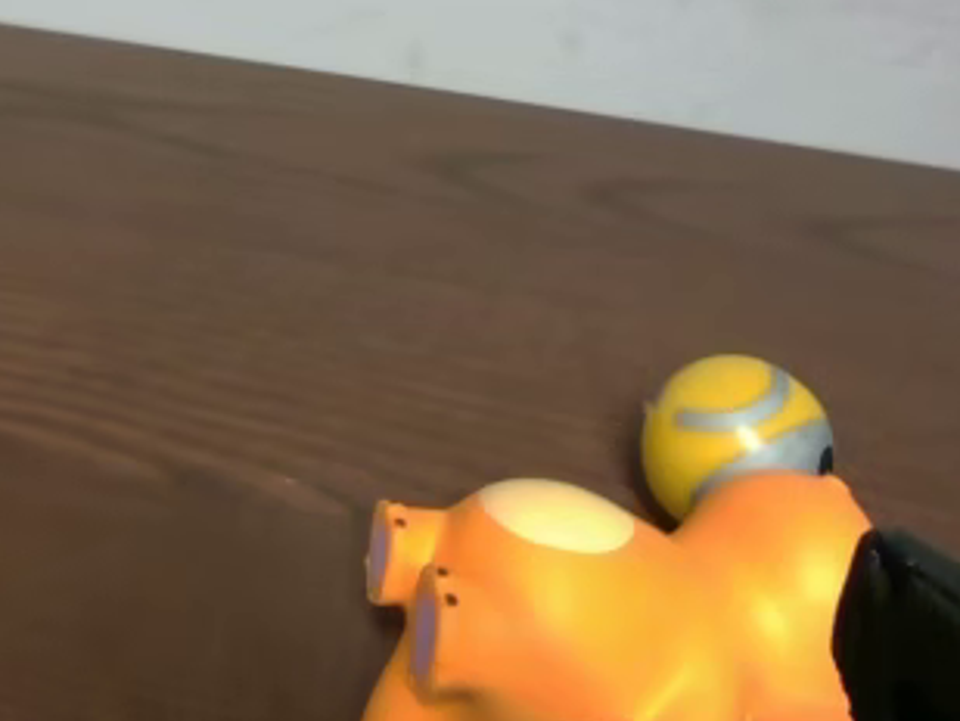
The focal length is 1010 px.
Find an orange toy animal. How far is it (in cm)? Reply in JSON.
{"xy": [601, 632], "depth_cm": 22.0}
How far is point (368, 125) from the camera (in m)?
0.566
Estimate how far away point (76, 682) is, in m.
0.267
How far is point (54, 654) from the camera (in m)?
0.273
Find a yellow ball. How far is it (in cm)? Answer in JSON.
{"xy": [731, 414], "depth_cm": 30.1}
